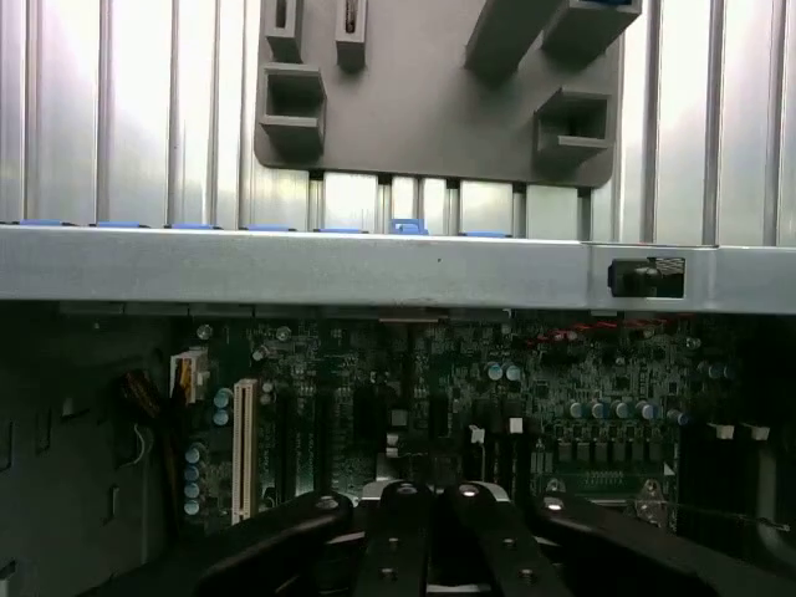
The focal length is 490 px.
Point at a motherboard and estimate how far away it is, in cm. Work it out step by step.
Pixel: (529, 403)
Opposite edges: (187, 424), (698, 420)
Size in the image = √((698 - 187)² + (424 - 420)²) = 511 px
Physical size ≈ 28.3 cm
Depth = focal length · physical size / size in the image = 490 · 28.3 / 511 = 27.1 cm
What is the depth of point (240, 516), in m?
0.25
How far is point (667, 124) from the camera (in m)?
0.29
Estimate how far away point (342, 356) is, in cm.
26.5
